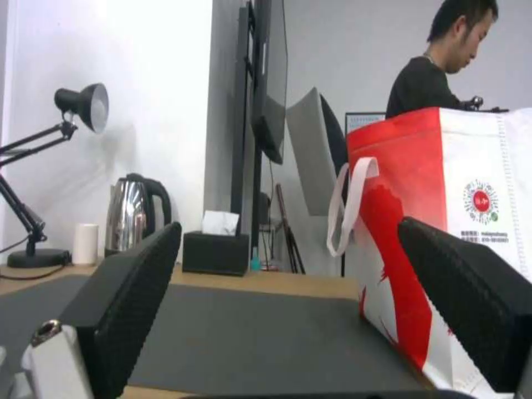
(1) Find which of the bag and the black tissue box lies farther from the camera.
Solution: black tissue box
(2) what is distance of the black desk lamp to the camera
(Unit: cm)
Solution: 80.2
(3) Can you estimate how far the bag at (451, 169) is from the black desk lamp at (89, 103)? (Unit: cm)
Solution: 91.1
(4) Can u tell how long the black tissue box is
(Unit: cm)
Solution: 20.8
